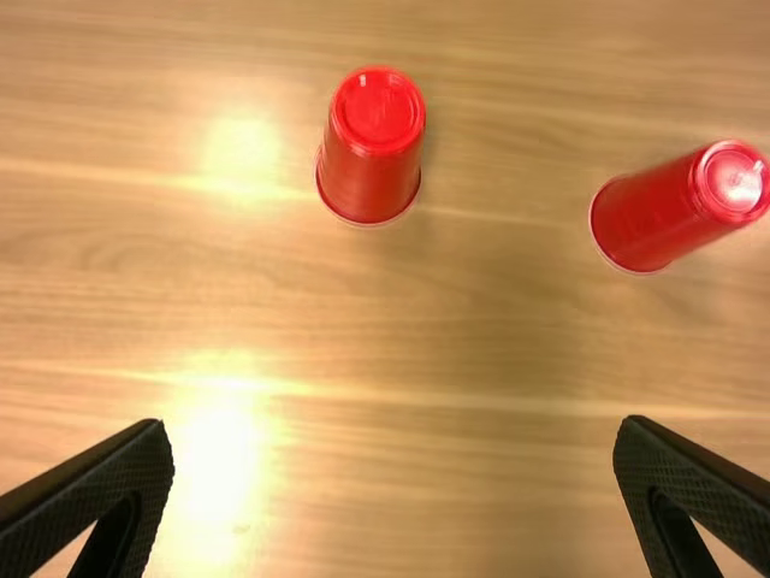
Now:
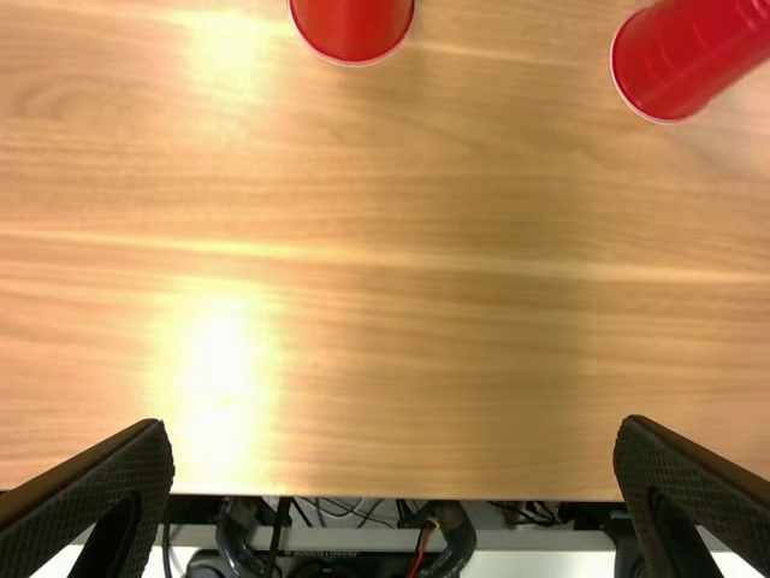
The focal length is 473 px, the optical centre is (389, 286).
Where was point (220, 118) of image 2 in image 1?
[252, 271]
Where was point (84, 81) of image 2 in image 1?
[140, 239]
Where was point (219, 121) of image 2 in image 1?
[251, 273]
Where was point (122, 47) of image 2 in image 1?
[173, 211]
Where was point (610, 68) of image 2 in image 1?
[589, 228]
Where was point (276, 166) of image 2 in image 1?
[298, 313]
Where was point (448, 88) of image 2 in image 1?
[449, 245]
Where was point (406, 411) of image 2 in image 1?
[407, 540]
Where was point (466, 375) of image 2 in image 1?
[464, 506]
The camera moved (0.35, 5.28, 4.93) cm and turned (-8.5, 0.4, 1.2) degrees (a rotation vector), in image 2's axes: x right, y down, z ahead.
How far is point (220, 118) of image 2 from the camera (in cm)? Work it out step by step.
Match in image 1: (252, 271)
Lens distortion: small
With the camera's turn undone = (252, 271) rotated by (8.5, -0.4, -1.2) degrees = (245, 203)
Parallax in y = 203 − 118 = 85 px
Pixels from centre = 203 − 286 = -83 px
Depth = (focal length × move down − pixels from centre × move ahead) ÷ parallax = (473 × 5.28 − (-83) × 4.93) ÷ 85 = (2497.44 − (-409.19)) ÷ 85 = 2906.63 ÷ 85 = 34.2 cm
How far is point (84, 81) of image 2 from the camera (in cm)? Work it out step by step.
Match in image 1: (140, 239)
Lens distortion: small
With the camera's turn undone = (140, 239) rotated by (8.5, -0.4, -1.2) degrees = (128, 172)
Parallax in y = 172 − 81 = 91 px
Pixels from centre = 172 − 286 = -114 px
Depth = (focal length × move down − pixels from centre × move ahead) ÷ parallax = (473 × 5.28 − (-114) × 4.93) ÷ 91 = (2497.44 − (-562.02)) ÷ 91 = 3059.46 ÷ 91 = 33.6 cm
